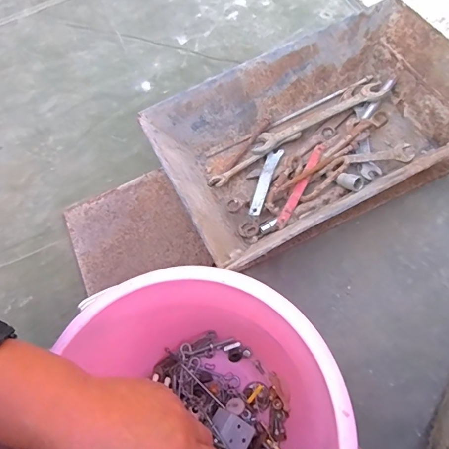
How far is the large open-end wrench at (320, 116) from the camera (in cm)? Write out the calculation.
Opposite edges: (251, 152), (386, 87)
True span parallel to the image plane ≈ 28.5 cm
Span in the image = √((386 - 251)² + (152 - 87)²) = 150 px
Focal length ≈ 380 px
Distance from the camera = focal length × true span / span in the image = 380 × 28.5 / 150 = 72.2 cm
